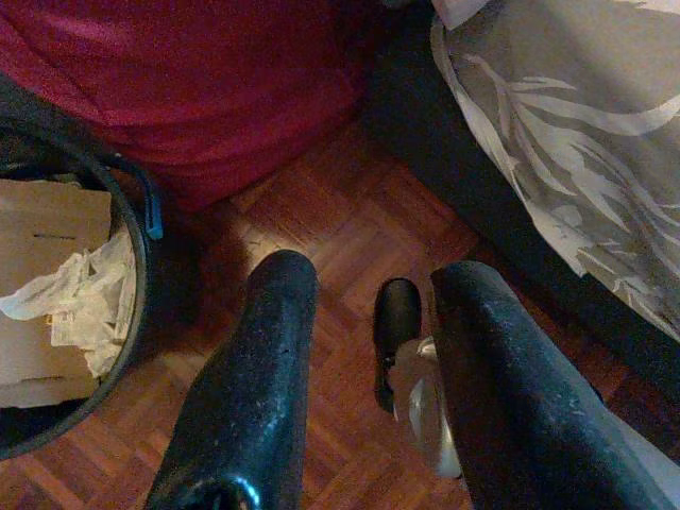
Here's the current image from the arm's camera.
Say the depth of the reddish parquet floor at <318, 223>. Answer: About 676 millimeters
At what distance from the camera does the spot at <292, 19> appear? Answer: About 401 millimeters
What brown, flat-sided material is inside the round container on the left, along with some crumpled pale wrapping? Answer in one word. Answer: Cardboard
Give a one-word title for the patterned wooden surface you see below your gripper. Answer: Parquet
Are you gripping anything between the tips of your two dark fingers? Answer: No, there is nothing held between my fingertips, which are open with a gap between them.
